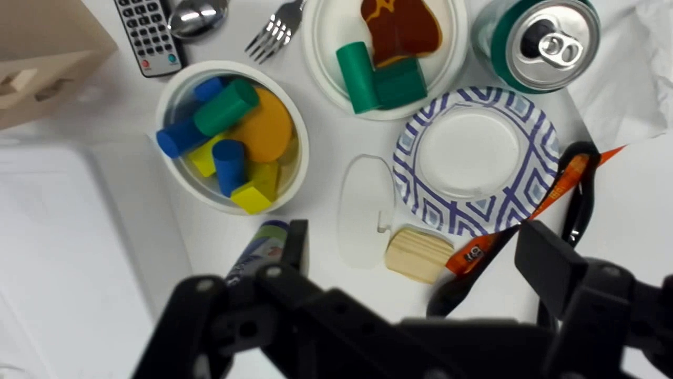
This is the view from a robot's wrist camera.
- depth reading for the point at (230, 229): 49 centimetres
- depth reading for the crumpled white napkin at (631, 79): 34 centimetres
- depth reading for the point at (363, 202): 44 centimetres
